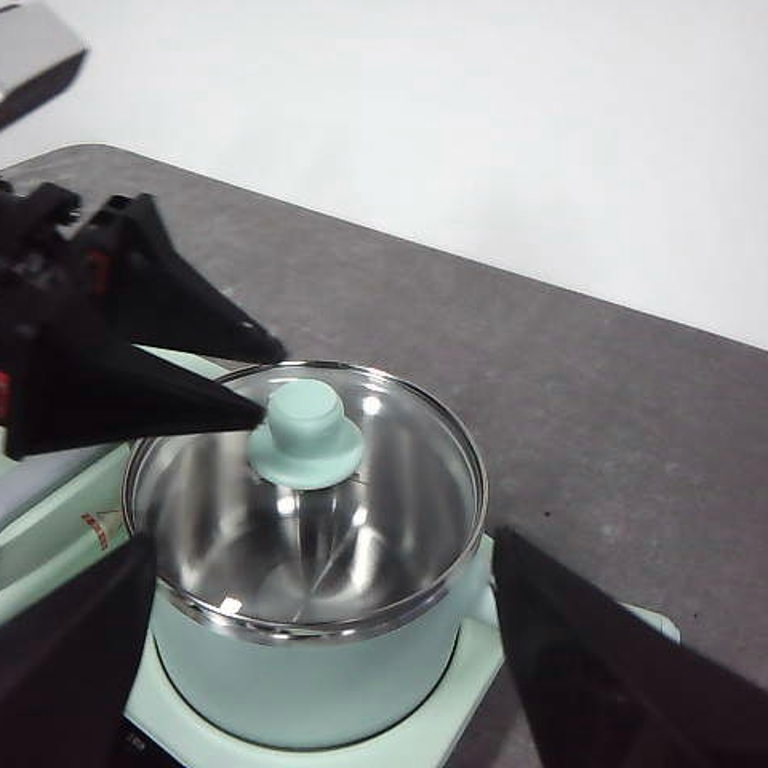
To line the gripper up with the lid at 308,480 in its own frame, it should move 0.7 cm left and 6.7 cm down.
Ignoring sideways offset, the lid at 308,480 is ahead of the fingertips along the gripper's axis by 14.7 cm.
